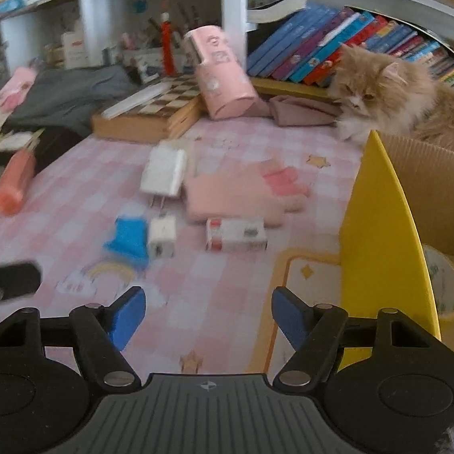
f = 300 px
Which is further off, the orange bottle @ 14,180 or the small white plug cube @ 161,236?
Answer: The orange bottle.
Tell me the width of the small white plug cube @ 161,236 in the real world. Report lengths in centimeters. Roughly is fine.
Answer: ~3 cm.
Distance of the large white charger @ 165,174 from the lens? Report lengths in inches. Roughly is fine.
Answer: ~12 in.
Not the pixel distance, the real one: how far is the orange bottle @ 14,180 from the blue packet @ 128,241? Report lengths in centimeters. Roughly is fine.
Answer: ~20 cm.
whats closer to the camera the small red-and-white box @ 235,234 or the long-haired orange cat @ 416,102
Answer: The small red-and-white box.
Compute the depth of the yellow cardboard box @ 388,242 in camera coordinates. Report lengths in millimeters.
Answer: ~150 mm.
